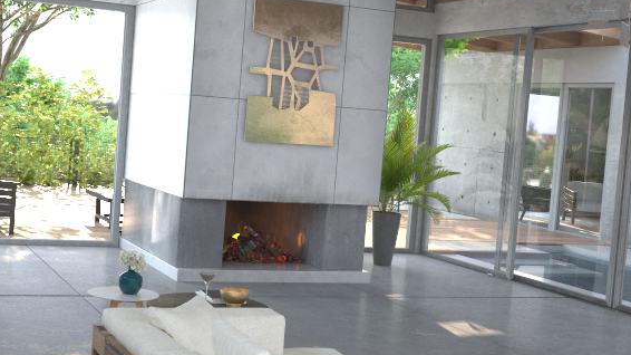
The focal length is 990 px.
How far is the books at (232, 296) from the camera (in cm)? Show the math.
Edges: (195, 294), (248, 293)
Actual size ≈ 32.6 cm
Apparent size = √((248 - 195)² + (294 - 293)²) = 53 px
Depth = focal length · actual size / apparent size = 990 · 32.6 / 53 = 608.9 cm
